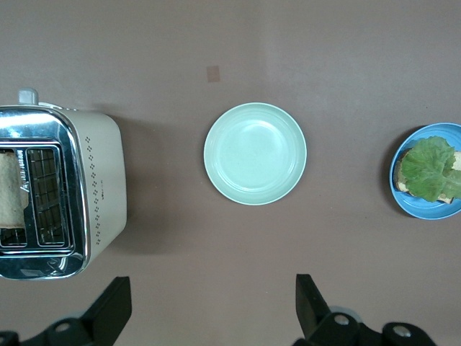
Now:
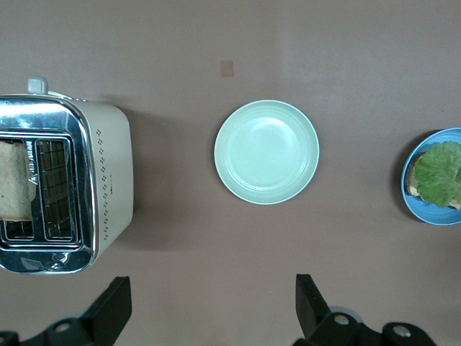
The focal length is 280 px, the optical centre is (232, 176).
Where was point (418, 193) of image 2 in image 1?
[406, 189]
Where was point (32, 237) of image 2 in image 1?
[25, 243]
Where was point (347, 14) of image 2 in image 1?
[328, 16]
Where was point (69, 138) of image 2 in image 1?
[58, 145]
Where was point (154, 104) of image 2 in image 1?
[144, 110]
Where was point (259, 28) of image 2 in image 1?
[243, 33]
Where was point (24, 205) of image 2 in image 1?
[17, 213]
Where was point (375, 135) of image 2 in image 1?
[362, 133]
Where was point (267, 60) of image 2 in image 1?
[252, 64]
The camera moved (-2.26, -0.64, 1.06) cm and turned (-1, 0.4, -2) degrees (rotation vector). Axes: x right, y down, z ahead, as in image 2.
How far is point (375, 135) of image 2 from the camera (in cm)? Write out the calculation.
In image 1: (362, 133)
Lens distortion: small
With the camera's turn undone = (362, 133) rotated by (1, -0.4, 2) degrees = (361, 133)
Shift in x = 361 − 375 = -14 px
Pixels from centre = 361 − 232 = 129 px
Depth = (focal length × move right − pixels from centre × move ahead) ÷ shift = (280 × (-2.26) − 129 × 1.06) ÷ (-14) = (-632.8 − 136.74) ÷ (-14) = -769.54 ÷ (-14) = 55.0 cm
